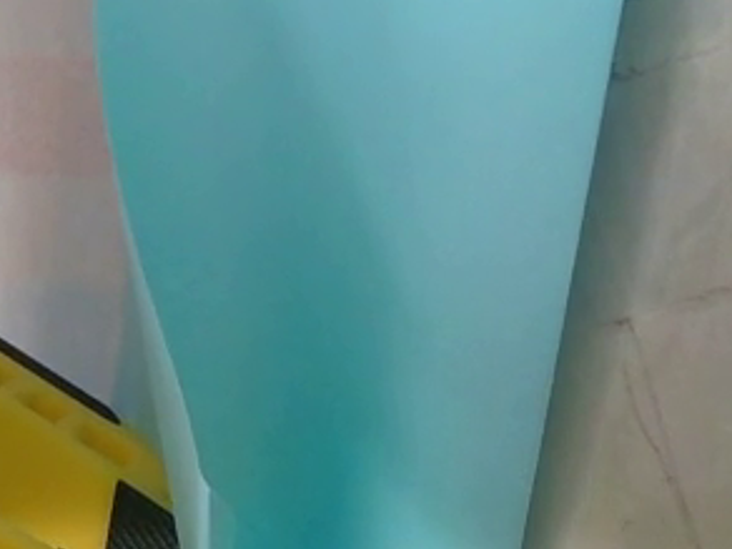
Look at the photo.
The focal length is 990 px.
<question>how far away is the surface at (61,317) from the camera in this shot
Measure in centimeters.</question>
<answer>19 cm, roughly.</answer>
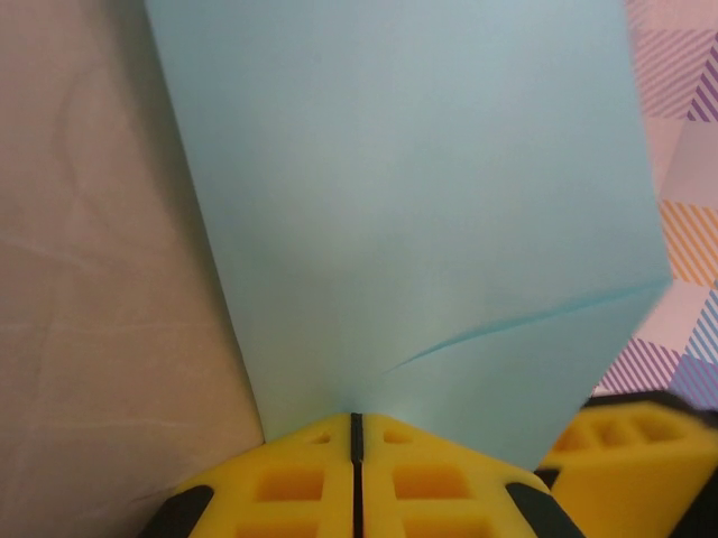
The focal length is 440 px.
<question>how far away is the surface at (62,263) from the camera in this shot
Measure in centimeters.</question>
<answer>4 cm, roughly.</answer>
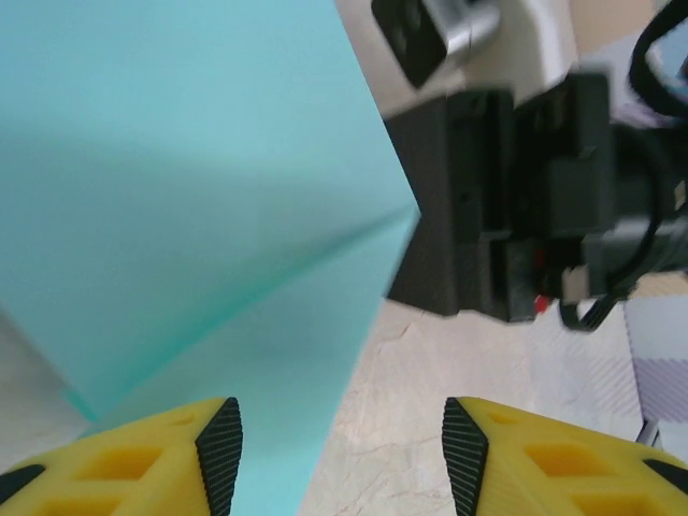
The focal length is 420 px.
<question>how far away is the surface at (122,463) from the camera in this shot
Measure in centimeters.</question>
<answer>7 cm, roughly.</answer>
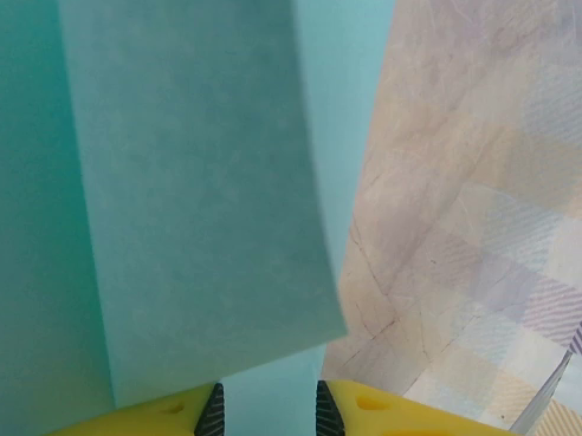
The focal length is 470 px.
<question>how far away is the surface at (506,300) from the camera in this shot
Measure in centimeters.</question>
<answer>24 cm, roughly.</answer>
